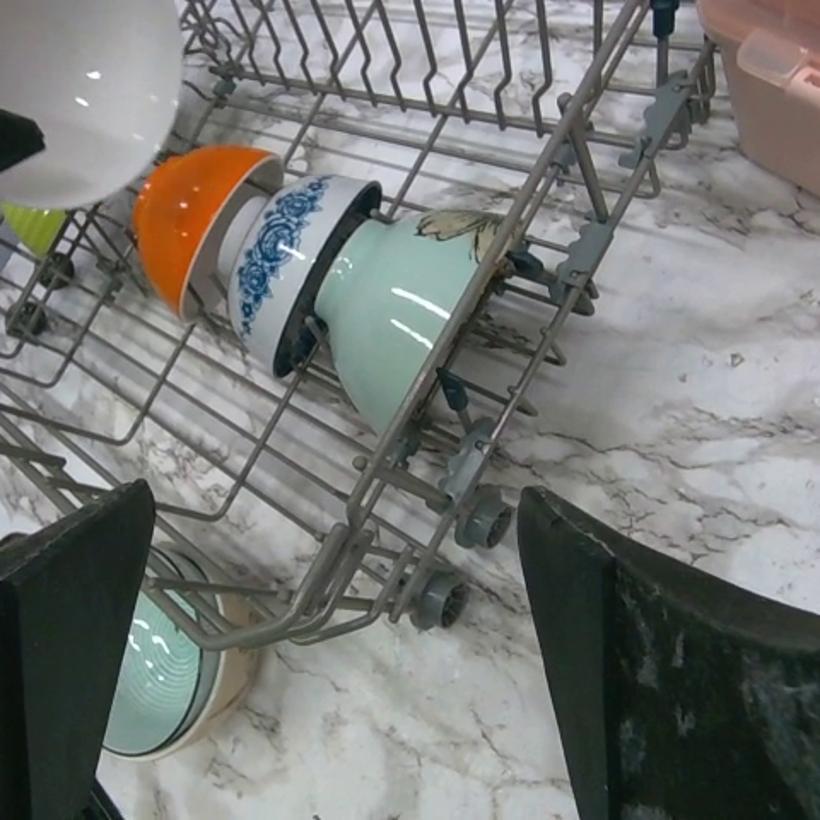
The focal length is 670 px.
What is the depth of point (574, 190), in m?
0.403
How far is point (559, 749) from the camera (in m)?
0.317
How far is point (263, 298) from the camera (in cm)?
32.2
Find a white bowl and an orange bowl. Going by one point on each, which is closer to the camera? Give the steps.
White bowl: at (296, 234), depth ≈ 31.5 cm
Orange bowl: at (190, 200), depth ≈ 36.9 cm
Compare the depths: 31.5 < 36.9
Answer: white bowl
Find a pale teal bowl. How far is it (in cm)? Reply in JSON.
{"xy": [398, 277], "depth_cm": 27.6}
